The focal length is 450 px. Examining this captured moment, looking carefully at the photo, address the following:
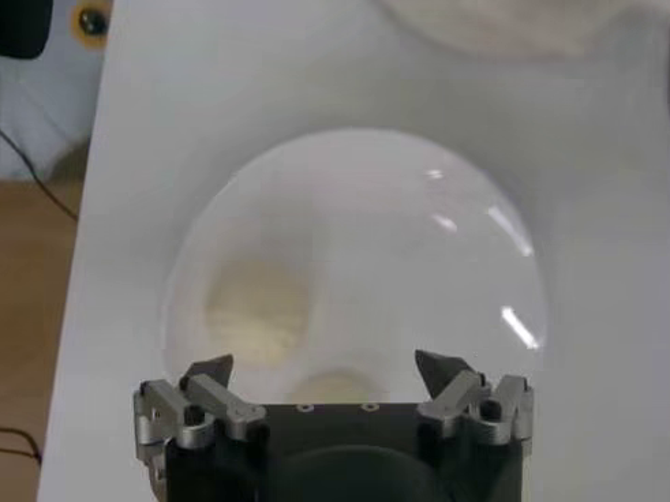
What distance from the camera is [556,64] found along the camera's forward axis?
403mm

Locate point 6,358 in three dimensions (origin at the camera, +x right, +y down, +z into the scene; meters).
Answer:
(-0.783, 0.255, 1.008)

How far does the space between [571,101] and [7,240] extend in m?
1.140

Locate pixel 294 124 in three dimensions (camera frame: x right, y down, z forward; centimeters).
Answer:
(-3.3, -10.1, 36.2)

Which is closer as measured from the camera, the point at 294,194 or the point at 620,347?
the point at 294,194

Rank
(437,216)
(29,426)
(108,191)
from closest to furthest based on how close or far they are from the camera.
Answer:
1. (108,191)
2. (437,216)
3. (29,426)

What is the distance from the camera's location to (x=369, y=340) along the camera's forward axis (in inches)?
14.96

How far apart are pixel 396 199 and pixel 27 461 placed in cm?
117.3

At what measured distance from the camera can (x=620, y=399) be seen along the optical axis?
1.420 ft

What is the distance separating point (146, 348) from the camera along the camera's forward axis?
13.64 inches

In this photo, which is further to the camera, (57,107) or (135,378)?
(57,107)

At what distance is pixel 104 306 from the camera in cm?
33.8

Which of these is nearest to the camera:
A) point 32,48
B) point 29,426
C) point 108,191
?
point 108,191

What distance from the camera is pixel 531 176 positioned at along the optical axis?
0.404 m

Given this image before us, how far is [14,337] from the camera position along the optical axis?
3.311 feet

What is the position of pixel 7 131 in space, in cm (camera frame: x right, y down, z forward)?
(-59.7, -21.8, 77.9)

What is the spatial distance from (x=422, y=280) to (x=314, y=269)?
0.093 meters

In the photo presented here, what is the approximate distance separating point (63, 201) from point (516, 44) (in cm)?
98.7

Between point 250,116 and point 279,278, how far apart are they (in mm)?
131

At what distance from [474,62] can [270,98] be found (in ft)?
0.576

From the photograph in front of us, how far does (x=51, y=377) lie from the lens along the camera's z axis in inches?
40.52

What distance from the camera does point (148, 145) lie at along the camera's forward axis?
13.37 inches

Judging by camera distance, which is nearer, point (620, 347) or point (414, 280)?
point (414, 280)
